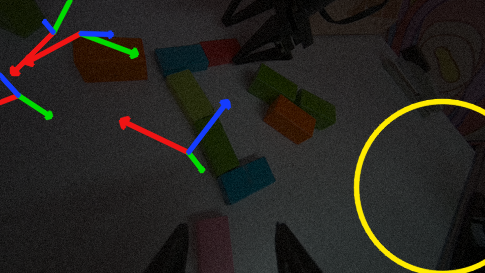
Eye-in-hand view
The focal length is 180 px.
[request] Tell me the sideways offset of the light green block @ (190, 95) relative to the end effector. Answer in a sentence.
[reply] I'd say 46 millimetres left.
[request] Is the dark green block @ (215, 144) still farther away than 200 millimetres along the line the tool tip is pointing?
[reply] No.
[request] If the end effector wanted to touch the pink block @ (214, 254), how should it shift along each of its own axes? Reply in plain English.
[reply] 14 millimetres left, 69 millimetres down and 30 millimetres forward to reach the pink block @ (214, 254).
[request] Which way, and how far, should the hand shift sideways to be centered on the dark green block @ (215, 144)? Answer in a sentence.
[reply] It comes to 16 millimetres left.
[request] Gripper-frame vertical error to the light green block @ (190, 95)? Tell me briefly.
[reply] 31 millimetres up.
